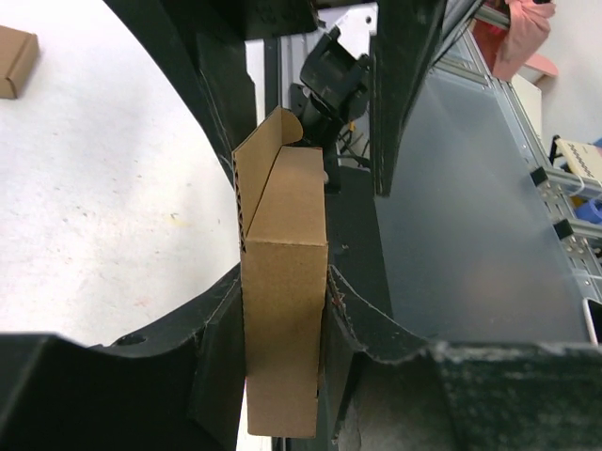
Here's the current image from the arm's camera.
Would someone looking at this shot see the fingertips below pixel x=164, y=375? No.
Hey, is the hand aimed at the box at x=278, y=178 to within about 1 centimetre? no
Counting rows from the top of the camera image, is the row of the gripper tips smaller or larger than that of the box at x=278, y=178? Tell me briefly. The row number is larger for the gripper tips.
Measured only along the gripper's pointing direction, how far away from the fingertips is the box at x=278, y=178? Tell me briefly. Along the tool axis, the box at x=278, y=178 sits beyond the tool tip by 1.3 inches.
